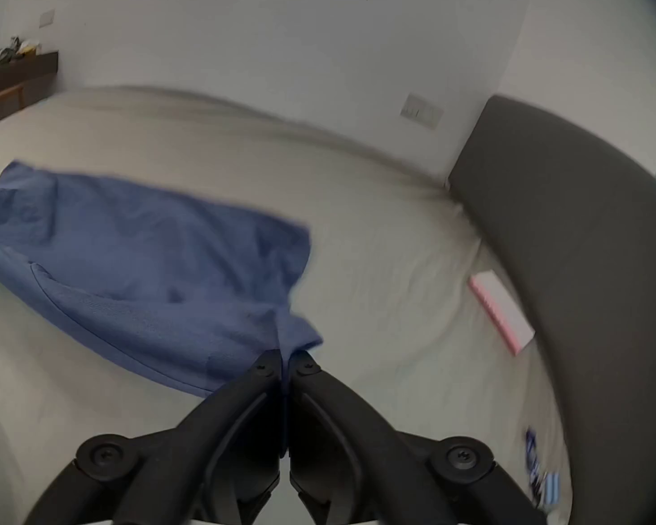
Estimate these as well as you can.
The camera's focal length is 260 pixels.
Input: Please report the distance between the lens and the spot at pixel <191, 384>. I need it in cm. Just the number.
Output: 19
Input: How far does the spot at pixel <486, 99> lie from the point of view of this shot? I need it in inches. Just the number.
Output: 34
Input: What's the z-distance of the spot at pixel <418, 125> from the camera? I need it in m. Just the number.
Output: 0.99
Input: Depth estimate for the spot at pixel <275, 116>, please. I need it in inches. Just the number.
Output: 37
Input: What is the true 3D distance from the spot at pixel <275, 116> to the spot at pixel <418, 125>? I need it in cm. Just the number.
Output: 63
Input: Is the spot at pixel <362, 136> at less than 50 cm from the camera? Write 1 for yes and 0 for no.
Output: 0
